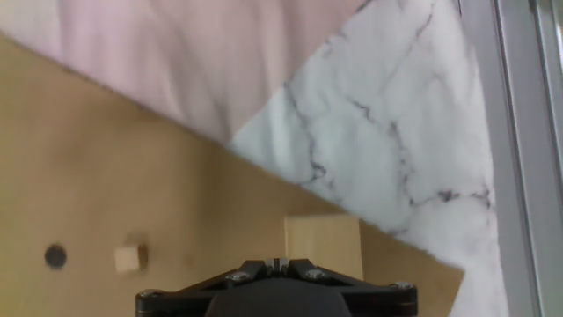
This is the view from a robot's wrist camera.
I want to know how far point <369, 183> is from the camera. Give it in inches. 15.1
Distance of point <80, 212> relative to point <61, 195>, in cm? 2.5
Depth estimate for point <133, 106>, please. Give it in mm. 385
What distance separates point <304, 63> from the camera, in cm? 39.7
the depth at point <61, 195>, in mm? 375
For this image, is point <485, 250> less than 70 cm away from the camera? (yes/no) yes
